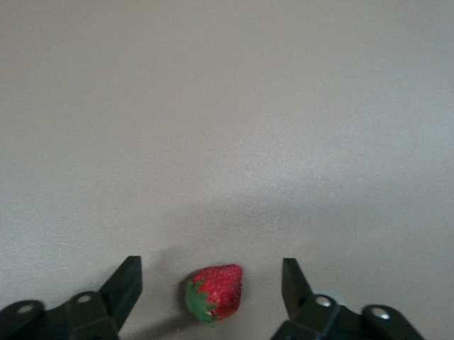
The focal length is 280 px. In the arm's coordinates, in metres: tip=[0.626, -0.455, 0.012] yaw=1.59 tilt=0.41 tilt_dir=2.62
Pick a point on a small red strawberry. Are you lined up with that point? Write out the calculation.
Small red strawberry: at (213, 290)
Spot straight below the gripper: (211, 276)
Offset right in the picture ≈ 0.001 m
Offset up in the picture ≈ -0.008 m
Picture right, in the arm's axes = (cos(yaw), sin(yaw)) = (cos(1.59), sin(1.59)) = (-0.019, 1.000)
Picture up, in the arm's axes = (-sin(yaw), cos(yaw)) = (-1.000, -0.019)
Move = offset right · picture right + offset up · picture up = 0.001 · (-0.019, 1.000) + (-0.008) · (-1.000, -0.019) = (0.008, 0.001) m
New position = tip + move = (0.626, -0.455) + (0.008, 0.001) = (0.634, -0.454) m
Distance to move = √(0.008² + 0.001²) = 0.008 m
Lined up (within 0.02 m)? 0.008 < 0.02, so yes
